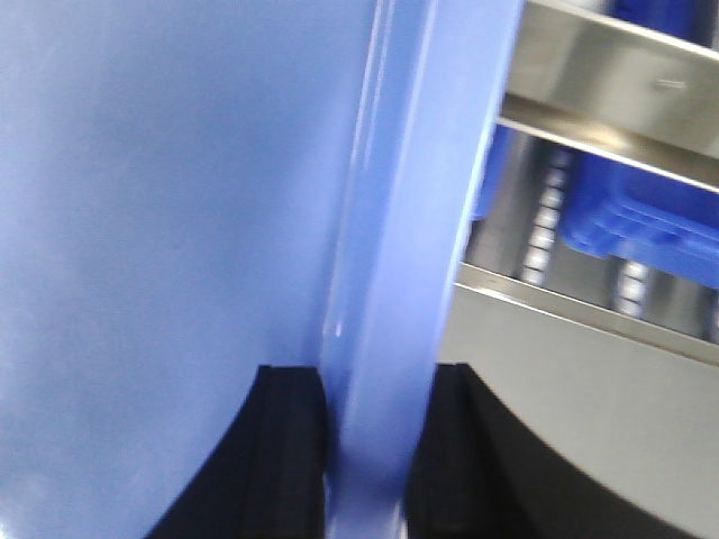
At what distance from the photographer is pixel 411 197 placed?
0.298 ft

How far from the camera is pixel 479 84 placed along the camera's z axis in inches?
3.46

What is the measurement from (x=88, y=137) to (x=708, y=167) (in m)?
0.300

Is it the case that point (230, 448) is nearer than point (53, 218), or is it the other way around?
point (230, 448)

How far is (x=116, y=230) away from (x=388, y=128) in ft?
0.311

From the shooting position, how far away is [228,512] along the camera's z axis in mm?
69

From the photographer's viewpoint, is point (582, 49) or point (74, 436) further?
point (582, 49)

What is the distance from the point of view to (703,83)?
0.249 m

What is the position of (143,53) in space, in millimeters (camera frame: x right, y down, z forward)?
(-61, -56, 159)

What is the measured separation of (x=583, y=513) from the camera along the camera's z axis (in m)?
0.065

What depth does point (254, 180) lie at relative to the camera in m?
0.152

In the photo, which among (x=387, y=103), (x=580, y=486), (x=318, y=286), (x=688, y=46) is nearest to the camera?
(x=580, y=486)

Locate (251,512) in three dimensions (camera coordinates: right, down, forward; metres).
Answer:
(-0.013, 0.032, 0.069)

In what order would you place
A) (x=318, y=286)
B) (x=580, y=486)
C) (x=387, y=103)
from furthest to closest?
(x=318, y=286)
(x=387, y=103)
(x=580, y=486)

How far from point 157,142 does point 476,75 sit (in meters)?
0.101

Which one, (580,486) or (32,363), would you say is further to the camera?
(32,363)

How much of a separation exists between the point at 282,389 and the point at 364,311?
2.1 centimetres

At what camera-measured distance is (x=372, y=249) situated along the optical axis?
0.099 metres

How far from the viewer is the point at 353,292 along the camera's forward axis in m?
0.104

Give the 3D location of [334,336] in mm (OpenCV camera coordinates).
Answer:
(-6, 20, 133)

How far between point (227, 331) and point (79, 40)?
0.309 feet

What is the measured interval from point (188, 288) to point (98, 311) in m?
0.026

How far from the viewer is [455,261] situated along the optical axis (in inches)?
3.65
